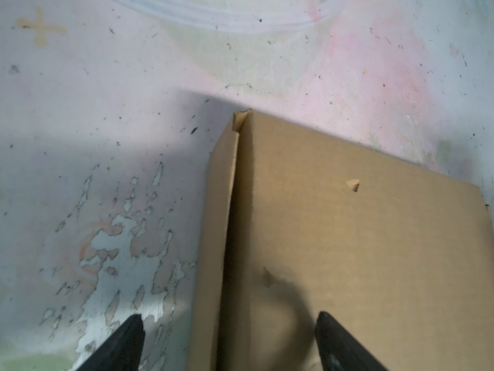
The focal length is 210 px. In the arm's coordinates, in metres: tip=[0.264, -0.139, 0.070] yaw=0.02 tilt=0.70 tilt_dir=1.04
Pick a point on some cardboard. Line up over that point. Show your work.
Cardboard: pixel (353, 234)
Going straight down, the gripper lands at: (197, 284)
Gap right in the image: about 0.081 m
Gap up in the image: about 0.031 m
Image right, in the arm's axes = (cos(yaw), sin(yaw)) = (cos(0.02), sin(0.02)) = (1.000, 0.020)
Image up, in the arm's axes = (-sin(yaw), cos(yaw)) = (-0.020, 1.000)
Move = gap right * image right + gap up * image up = 0.081 * (1.000, 0.020) + 0.031 * (-0.020, 1.000) = (0.080, 0.033) m
Goal = tip + move = (0.264, -0.139) + (0.080, 0.033) = (0.344, -0.106) m
Distance to move = sqrt(0.080^2 + 0.033^2) = 0.087 m
Lined up before the move (within 0.02 m)? 0.087 >= 0.02, so no
